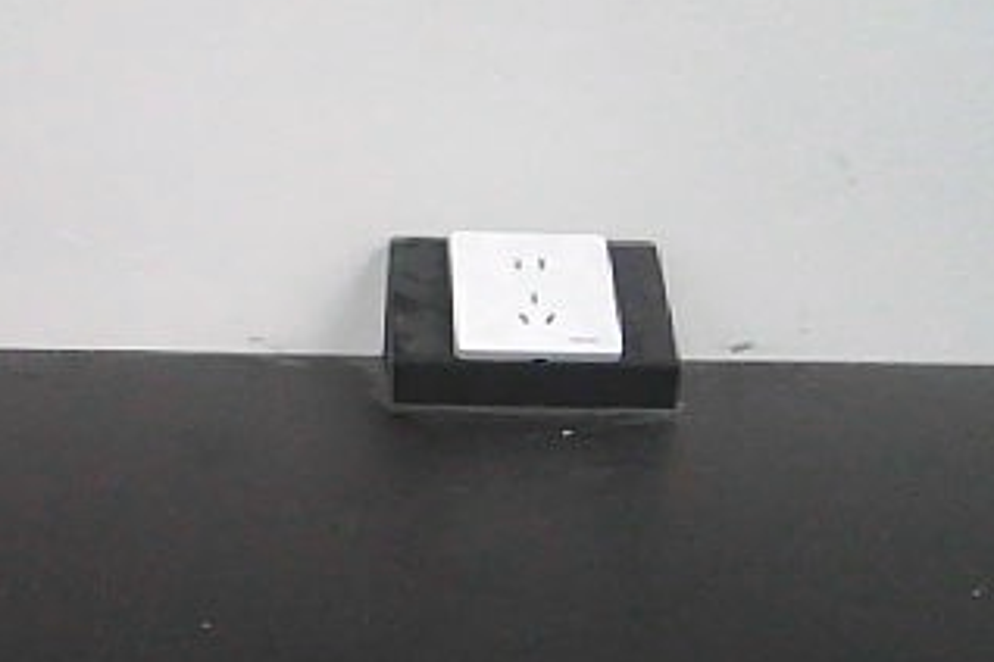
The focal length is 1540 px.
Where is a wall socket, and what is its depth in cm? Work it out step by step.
Position in the image: (536, 295)
Edge pixels: (451, 296), (614, 296)
Span in pixels = 614 - 451 = 163 px
Actual span ≈ 8.6 cm
Distance = focal length * actual span / span in pixels = 1540 * 8.6 / 163 = 81.3 cm
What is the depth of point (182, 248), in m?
0.854
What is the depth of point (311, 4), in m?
0.802
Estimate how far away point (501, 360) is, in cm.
78.2
